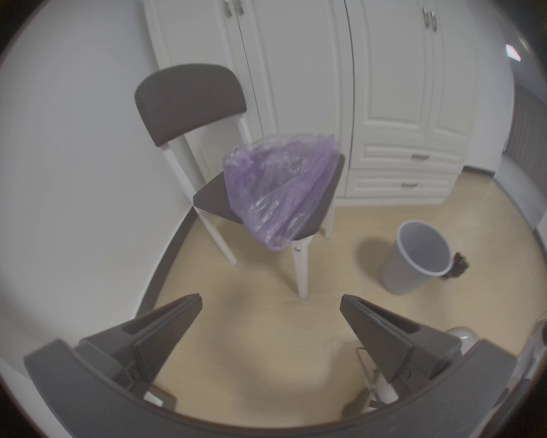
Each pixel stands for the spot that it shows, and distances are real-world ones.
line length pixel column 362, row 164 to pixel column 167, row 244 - 1143 millimeters
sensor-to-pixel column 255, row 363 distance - 421 millimeters
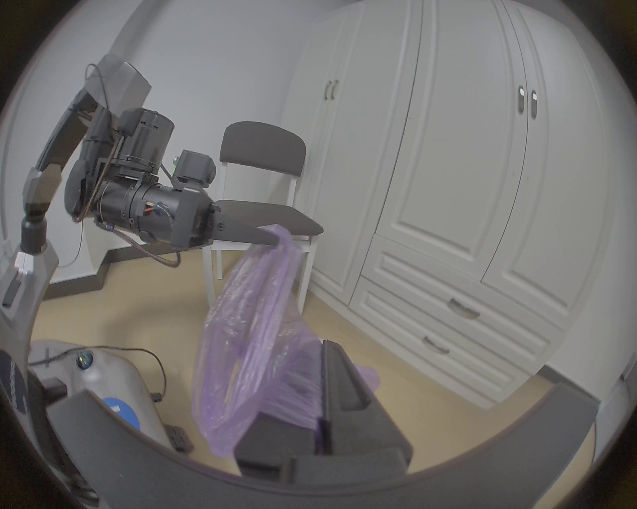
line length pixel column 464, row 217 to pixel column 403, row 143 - 317 millimeters
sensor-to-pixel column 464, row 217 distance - 412 millimeters
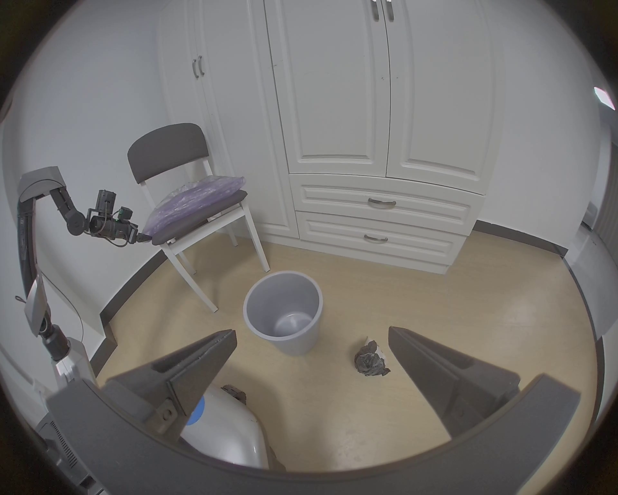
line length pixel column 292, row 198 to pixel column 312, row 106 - 402 millimeters
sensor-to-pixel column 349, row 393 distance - 416 millimeters
